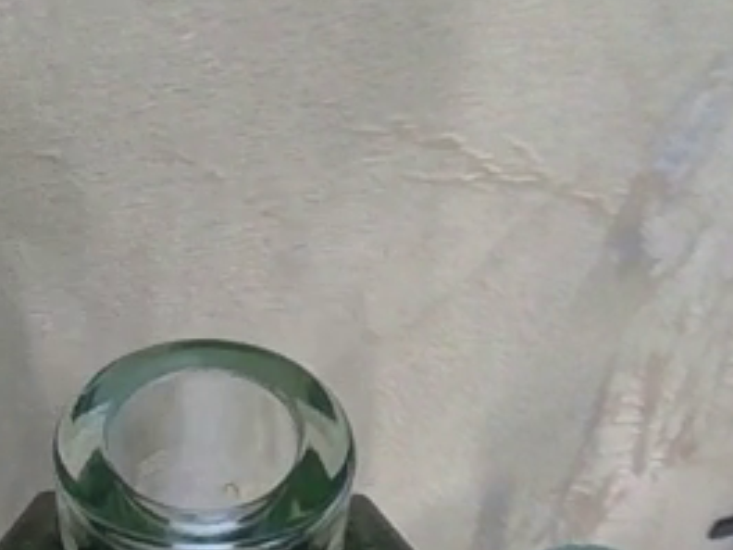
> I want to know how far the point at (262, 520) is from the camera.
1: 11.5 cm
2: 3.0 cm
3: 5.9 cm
1
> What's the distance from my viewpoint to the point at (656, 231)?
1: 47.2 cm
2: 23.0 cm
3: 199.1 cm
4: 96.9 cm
2
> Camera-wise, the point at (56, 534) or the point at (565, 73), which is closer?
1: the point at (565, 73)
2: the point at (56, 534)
2
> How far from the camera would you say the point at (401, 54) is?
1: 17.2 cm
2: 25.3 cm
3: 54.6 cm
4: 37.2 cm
1
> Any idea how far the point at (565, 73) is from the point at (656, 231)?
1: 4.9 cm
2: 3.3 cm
1
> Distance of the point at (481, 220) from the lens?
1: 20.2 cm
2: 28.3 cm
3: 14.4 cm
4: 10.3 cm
1
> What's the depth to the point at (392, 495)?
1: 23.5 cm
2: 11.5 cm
1
